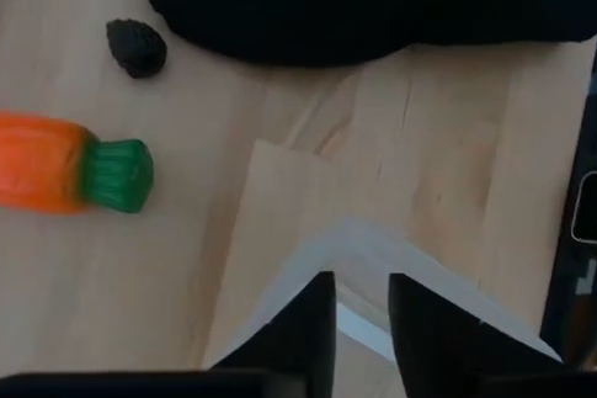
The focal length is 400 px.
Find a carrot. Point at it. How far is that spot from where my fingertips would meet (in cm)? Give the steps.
Where the fingertips would meet: at (364, 295), depth ~ 11.0 cm
Carrot: at (37, 163), depth ~ 14.5 cm
Ahead = object depth - fingertip depth = 14.5 - 11.0 = 3.5 cm
Right of the fingertips ~ -11.7 cm
Down from the fingertips ~ -4.2 cm
Total distance = sqrt(ahead**2 + right**2 + down**2) = sqrt(3.5**2 + (-11.7)**2 + (-4.2)**2) = 12.9 cm
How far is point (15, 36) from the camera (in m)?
0.173
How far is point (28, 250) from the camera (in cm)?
17.4
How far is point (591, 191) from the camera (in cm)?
23.3
